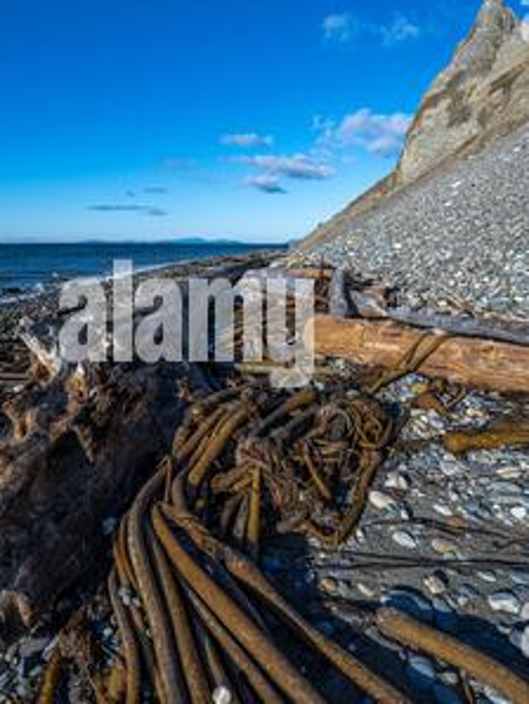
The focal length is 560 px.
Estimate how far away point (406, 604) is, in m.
3.835
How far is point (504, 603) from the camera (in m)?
3.746
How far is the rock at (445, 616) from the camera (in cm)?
371.7
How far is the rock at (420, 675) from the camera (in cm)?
328.9
